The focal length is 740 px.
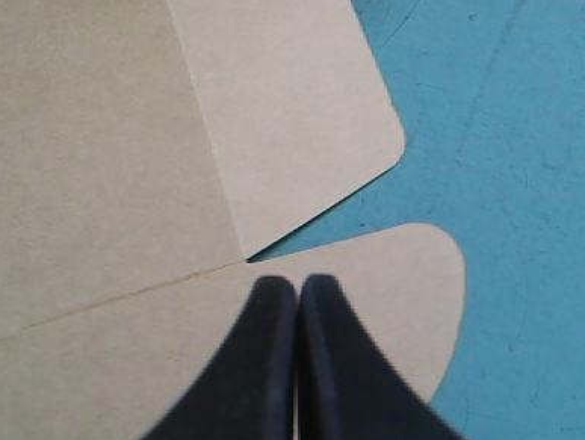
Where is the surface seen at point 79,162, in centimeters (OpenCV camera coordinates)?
(-10.1, -2.7, 35.1)

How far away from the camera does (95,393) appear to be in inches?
12.45

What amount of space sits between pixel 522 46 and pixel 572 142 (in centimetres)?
6.2

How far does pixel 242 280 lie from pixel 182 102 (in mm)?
97

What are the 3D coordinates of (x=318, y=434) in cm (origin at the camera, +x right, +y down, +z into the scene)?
(0.3, 2.4, 8.7)

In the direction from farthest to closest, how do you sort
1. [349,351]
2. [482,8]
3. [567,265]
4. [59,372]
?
[482,8] → [567,265] → [59,372] → [349,351]

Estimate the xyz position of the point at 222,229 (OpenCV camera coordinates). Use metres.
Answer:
(-0.032, 0.004, 0.348)

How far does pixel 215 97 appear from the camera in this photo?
14.75 inches

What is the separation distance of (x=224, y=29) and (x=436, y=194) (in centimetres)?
14.1

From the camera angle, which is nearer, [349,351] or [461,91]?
[349,351]

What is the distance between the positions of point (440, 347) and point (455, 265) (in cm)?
3.9

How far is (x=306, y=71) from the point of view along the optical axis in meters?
0.39

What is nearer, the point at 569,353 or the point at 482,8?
the point at 569,353

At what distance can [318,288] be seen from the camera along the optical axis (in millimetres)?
117

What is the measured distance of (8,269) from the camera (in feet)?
1.08

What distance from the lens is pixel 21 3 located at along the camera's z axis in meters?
0.38

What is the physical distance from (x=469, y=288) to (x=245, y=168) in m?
0.12

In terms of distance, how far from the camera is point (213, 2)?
0.40 m

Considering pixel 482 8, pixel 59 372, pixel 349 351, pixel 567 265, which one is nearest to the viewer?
pixel 349 351

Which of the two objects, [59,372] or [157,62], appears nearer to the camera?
[59,372]

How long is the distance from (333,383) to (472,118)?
321 millimetres

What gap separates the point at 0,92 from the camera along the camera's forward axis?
360mm

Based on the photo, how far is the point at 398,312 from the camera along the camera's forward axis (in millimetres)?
345
